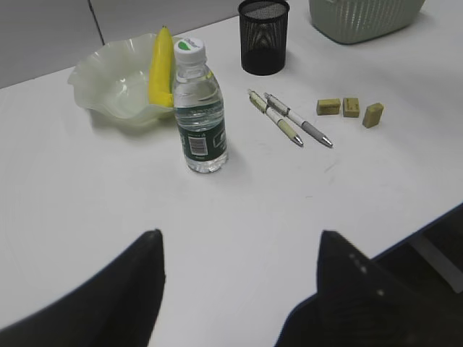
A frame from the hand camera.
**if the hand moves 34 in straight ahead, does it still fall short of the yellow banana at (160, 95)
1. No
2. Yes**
1.

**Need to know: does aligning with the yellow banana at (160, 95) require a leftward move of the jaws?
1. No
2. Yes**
2.

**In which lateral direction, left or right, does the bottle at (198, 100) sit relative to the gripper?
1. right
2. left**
2.

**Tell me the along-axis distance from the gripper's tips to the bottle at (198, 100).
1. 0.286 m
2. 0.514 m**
1.

